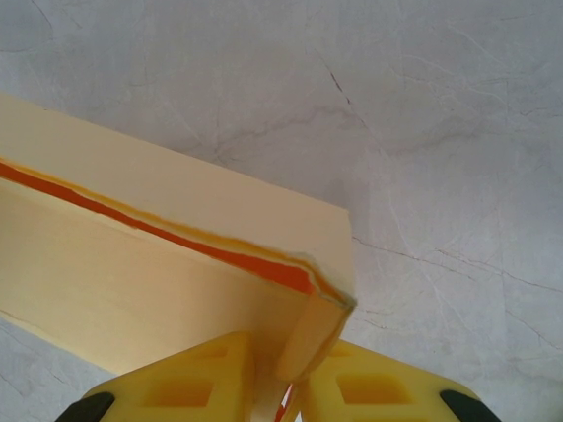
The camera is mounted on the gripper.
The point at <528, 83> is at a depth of 17.6 centimeters.
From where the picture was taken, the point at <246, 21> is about 19.4 centimeters away.
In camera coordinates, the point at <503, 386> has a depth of 18.2 centimeters.
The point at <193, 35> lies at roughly 19.8 centimeters from the camera.
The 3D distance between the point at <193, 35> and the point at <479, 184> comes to 15.9 centimeters.
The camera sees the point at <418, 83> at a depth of 18.3 centimeters.
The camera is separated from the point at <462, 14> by 17.9 centimeters.
